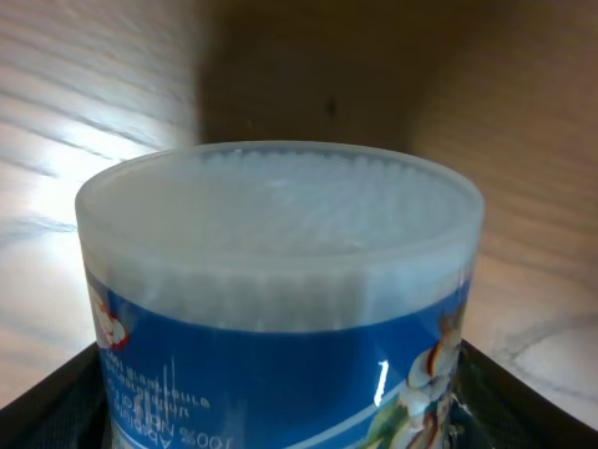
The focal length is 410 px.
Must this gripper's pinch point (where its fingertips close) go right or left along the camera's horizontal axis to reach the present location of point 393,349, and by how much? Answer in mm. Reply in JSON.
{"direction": "right", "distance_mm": 18}

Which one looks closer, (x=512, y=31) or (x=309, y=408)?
(x=309, y=408)

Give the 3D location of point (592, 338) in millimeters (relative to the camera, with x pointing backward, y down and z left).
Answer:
(-202, 55, -140)

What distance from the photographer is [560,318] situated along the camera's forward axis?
19.3 cm

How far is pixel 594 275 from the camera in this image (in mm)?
184

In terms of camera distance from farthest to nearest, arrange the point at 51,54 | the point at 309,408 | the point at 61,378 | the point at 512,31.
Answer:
the point at 512,31 > the point at 51,54 > the point at 61,378 > the point at 309,408

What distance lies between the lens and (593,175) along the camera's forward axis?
0.161 meters

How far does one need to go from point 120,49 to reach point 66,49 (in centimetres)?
1.5

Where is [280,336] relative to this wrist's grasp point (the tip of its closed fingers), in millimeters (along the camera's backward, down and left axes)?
(52, -23, -5)

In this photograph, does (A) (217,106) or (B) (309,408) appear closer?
(B) (309,408)

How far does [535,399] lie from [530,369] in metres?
0.164

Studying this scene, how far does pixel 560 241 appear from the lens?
17.2 cm

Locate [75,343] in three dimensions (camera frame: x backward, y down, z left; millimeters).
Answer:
(-156, 48, 90)

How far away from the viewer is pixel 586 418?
0.231 meters

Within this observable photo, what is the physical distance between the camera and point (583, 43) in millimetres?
137

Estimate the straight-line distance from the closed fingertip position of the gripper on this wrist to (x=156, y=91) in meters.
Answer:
0.088

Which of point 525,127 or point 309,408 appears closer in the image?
point 309,408

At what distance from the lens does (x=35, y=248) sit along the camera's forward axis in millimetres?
136

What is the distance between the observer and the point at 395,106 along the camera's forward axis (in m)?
0.136

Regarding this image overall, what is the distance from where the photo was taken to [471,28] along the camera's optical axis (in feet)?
0.423

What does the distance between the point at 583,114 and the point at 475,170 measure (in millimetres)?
41

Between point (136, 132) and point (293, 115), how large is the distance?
51mm

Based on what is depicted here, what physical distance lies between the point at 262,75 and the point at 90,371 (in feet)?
0.308

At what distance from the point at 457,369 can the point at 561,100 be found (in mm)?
112

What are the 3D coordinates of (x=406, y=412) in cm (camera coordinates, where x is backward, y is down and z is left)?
(-4.9, 2.2, -1.3)

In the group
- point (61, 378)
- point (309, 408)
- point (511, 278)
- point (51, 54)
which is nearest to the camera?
point (309, 408)

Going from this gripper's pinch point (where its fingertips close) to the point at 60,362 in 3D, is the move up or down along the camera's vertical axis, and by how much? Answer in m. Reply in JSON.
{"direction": "down", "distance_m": 0.022}
